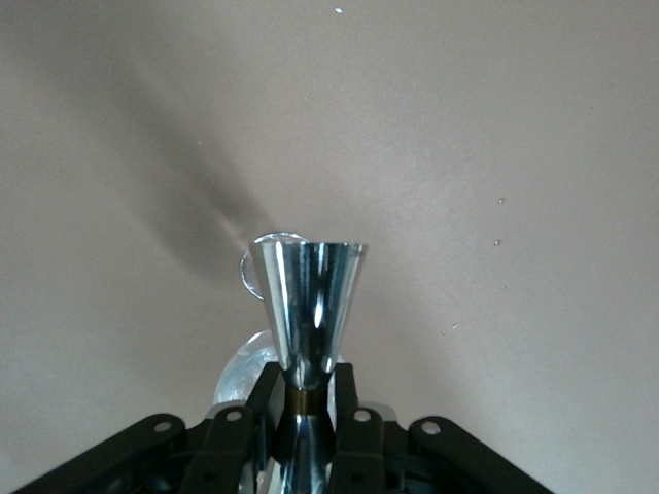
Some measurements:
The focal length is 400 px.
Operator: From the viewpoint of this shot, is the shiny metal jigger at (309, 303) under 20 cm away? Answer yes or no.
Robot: Yes.
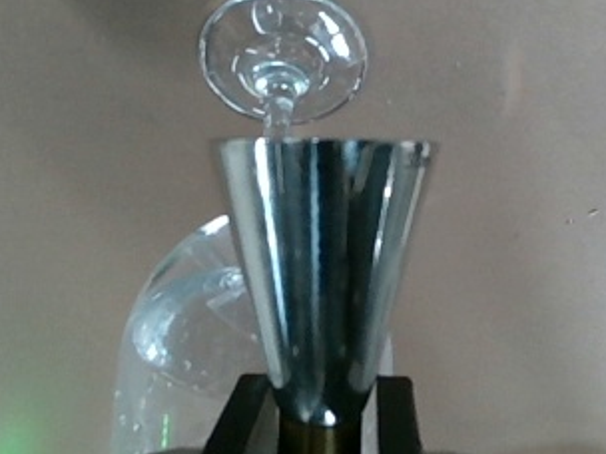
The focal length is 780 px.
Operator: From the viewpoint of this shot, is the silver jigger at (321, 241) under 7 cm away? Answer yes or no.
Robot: No.
